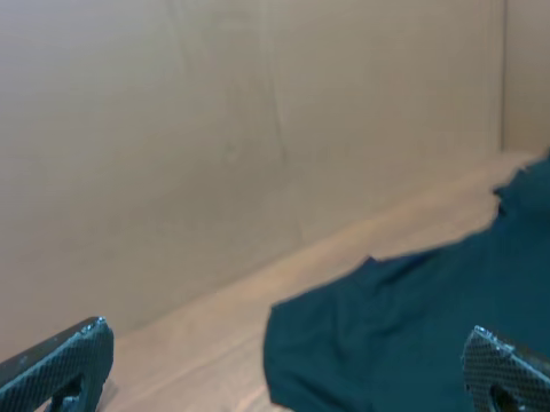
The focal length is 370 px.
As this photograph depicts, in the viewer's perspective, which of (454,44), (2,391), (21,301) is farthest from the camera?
(454,44)

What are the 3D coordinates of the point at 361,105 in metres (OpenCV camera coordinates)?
(0.173, -0.200, 0.735)

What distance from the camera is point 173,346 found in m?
0.576

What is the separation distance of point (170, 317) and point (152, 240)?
0.142m

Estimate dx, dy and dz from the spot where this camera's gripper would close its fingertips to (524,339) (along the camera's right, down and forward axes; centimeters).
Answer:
(30.1, 12.9, 34.2)

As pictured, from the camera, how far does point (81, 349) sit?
0.084 m

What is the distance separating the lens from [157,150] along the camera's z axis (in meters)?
0.572

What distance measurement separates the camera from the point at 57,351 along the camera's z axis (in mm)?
76

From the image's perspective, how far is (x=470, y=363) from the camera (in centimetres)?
9.1

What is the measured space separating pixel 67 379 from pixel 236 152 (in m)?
0.572

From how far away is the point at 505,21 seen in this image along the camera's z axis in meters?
0.878

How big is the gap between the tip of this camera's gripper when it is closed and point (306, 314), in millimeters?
497

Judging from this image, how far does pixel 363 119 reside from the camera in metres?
0.746

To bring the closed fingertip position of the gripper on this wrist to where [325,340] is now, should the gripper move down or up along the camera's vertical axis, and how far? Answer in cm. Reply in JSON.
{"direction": "down", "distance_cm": 15.3}

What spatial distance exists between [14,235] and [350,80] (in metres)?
0.598

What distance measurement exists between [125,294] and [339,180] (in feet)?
1.473

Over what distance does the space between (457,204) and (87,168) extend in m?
0.709

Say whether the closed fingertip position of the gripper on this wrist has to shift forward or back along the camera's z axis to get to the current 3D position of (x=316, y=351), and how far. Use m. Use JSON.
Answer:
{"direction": "forward", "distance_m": 0.401}

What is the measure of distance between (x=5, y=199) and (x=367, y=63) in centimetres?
63.1

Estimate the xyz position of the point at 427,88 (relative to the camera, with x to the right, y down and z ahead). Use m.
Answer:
(0.340, -0.261, 0.810)

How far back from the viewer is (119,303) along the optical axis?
612mm

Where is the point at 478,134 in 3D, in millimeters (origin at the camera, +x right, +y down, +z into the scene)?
(529, -186, 940)

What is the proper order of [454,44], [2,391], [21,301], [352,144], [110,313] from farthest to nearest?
[454,44], [352,144], [110,313], [21,301], [2,391]

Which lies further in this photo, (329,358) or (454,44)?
(454,44)

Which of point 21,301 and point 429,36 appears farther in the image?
point 429,36

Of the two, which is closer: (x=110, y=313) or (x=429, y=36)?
(x=110, y=313)

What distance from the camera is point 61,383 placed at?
77mm
